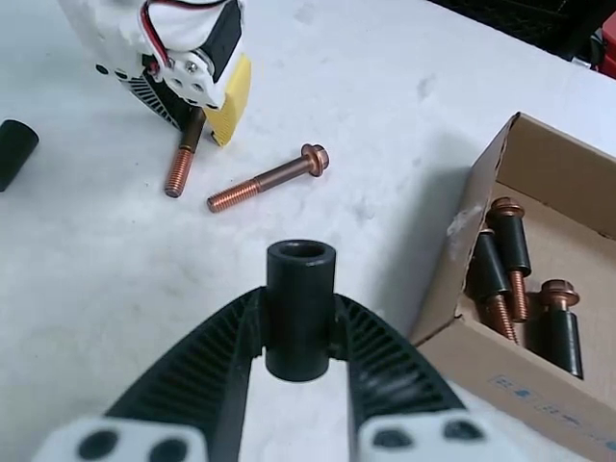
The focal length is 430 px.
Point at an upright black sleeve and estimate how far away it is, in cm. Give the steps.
Location: (300, 279)
Edges: (298, 381), (301, 240)
Span in the image = sqrt((301 - 298)**2 + (381 - 240)**2) = 141 px
Physical span ~ 4.4 cm
Distance = focal length * physical span / span in the image = 430 * 4.4 / 141 = 13.4 cm
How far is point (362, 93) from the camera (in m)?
0.308
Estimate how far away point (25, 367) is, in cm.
17.9
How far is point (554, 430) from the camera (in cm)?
20.2
